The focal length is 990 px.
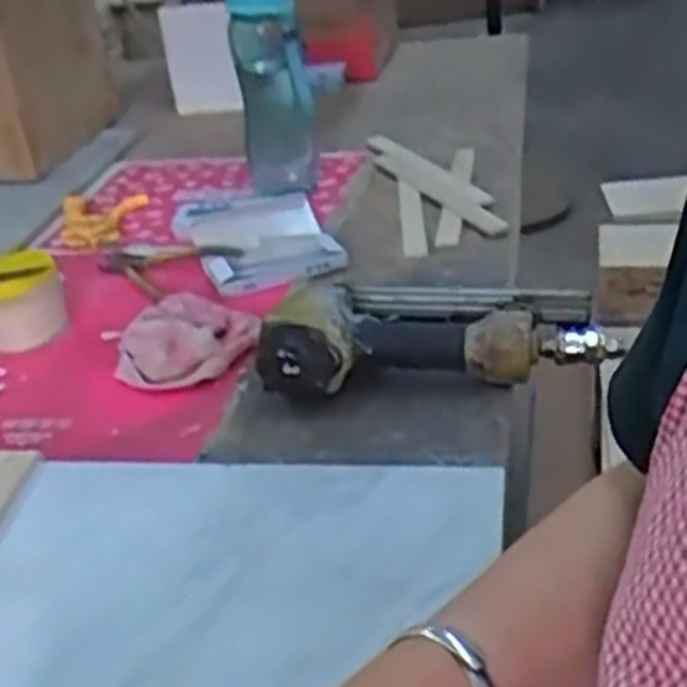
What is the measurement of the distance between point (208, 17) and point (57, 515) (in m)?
1.066

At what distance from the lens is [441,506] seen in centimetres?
58.6

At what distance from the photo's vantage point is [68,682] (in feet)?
1.611

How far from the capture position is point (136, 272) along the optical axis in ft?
3.240

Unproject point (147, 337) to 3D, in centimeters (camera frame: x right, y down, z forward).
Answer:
(-15.7, -0.5, 79.8)

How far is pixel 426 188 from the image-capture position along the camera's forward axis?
1.084 metres

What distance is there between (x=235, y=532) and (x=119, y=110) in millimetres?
1056

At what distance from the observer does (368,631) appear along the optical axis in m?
0.498

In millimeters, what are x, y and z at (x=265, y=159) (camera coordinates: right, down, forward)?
(-85, -201, 1105)

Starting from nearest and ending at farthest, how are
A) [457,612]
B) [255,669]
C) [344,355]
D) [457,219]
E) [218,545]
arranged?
1. [457,612]
2. [255,669]
3. [218,545]
4. [344,355]
5. [457,219]

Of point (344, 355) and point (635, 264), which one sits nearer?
point (344, 355)

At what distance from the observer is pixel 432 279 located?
2.854ft

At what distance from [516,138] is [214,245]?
42.3 centimetres

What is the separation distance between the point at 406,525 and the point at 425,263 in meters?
0.386

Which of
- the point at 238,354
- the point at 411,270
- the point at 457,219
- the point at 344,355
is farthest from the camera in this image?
the point at 457,219

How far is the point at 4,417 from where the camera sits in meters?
0.772

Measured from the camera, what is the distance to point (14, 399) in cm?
80.0

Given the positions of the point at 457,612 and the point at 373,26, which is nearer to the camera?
the point at 457,612

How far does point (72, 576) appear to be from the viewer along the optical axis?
21.60 inches

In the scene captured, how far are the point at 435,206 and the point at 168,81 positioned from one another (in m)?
0.571

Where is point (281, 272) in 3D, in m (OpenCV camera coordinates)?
(-0.057, -0.065, 0.923)

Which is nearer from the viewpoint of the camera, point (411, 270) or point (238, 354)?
point (238, 354)

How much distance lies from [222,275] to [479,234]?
251mm
